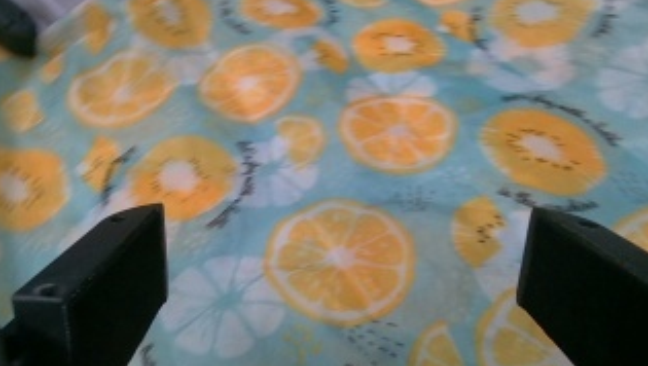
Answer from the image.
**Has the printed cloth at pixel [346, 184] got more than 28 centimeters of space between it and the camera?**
No

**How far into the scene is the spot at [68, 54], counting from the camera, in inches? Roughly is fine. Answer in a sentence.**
Looking through the camera, the spot at [68, 54] is about 9 inches away.

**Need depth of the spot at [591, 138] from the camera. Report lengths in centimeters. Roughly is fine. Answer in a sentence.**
The range from the camera to the spot at [591, 138] is 19 centimeters.

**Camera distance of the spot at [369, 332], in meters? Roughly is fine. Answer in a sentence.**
The depth of the spot at [369, 332] is 0.15 meters.

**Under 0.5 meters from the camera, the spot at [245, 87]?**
Yes

